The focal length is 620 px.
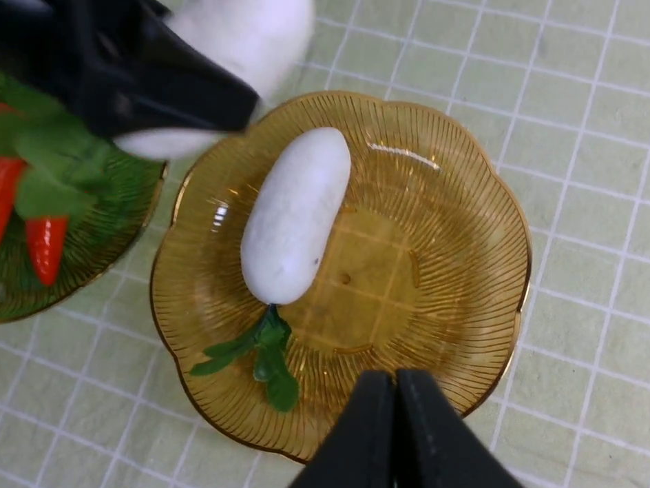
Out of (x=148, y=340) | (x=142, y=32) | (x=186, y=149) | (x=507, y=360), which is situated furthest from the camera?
(x=148, y=340)

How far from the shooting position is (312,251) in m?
0.412

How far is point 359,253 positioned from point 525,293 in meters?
0.124

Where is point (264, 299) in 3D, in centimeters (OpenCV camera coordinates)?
(-4.0, 3.7, 42.0)

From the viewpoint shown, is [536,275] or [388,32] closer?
[536,275]

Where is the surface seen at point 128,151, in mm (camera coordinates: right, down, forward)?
(-86, -41, 283)

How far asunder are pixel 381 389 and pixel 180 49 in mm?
202

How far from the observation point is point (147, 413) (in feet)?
1.478

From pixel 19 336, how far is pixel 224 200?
0.184m

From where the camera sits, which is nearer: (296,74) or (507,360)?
(507,360)

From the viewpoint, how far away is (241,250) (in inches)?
16.61

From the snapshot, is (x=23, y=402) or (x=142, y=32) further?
(x=23, y=402)

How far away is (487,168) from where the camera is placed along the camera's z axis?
0.410m

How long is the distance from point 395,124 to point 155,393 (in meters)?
0.255

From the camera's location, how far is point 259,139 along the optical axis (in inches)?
18.08

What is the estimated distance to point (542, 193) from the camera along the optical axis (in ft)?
1.431

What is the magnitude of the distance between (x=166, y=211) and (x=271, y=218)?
11.2 cm

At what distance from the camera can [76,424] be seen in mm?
460

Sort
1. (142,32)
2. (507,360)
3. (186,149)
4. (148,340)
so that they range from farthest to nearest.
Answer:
(148,340) → (507,360) → (186,149) → (142,32)

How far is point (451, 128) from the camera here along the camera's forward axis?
1.385 ft

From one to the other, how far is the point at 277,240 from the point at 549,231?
189 millimetres

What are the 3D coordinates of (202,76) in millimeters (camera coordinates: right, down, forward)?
(-52, -71, 273)

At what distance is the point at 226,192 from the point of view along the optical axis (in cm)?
46.3
